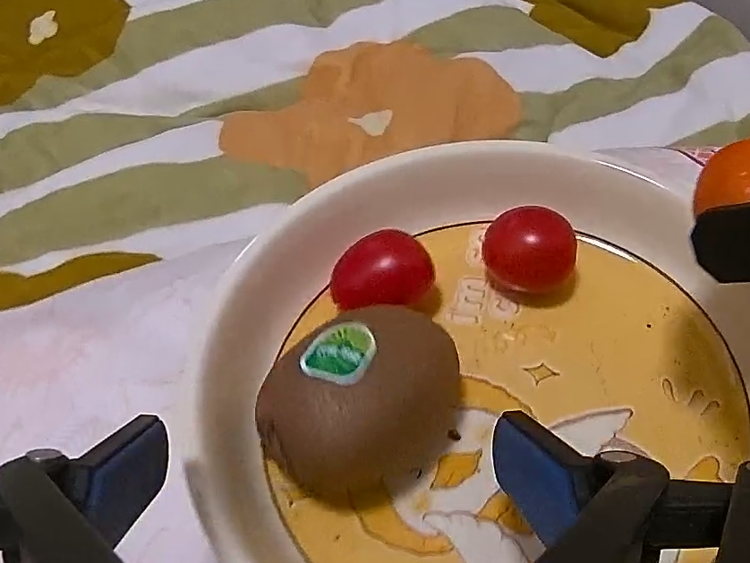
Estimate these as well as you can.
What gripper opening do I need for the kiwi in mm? ~59 mm
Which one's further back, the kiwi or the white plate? the white plate
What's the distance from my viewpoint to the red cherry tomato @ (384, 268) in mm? ~220 mm
